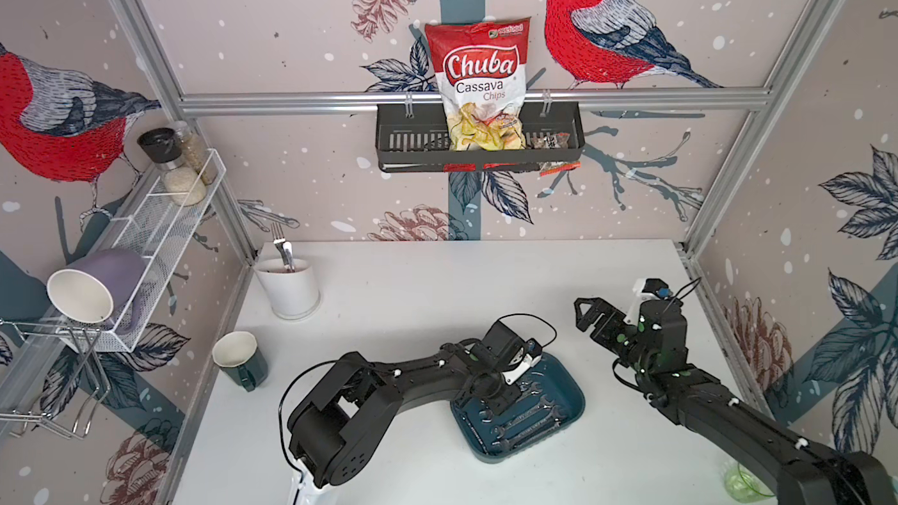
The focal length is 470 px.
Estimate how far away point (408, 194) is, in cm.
117.2
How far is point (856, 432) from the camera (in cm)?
79.0
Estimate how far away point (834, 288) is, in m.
0.822
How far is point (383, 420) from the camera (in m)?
0.512
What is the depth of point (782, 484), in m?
0.448
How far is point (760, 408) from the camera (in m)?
0.998
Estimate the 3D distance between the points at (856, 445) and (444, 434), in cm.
70.8
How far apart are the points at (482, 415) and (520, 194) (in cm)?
56.4
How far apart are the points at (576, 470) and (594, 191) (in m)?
0.675
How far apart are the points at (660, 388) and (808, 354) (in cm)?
44.7
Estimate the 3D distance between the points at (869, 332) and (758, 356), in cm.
28.5
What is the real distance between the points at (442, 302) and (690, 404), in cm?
62.0
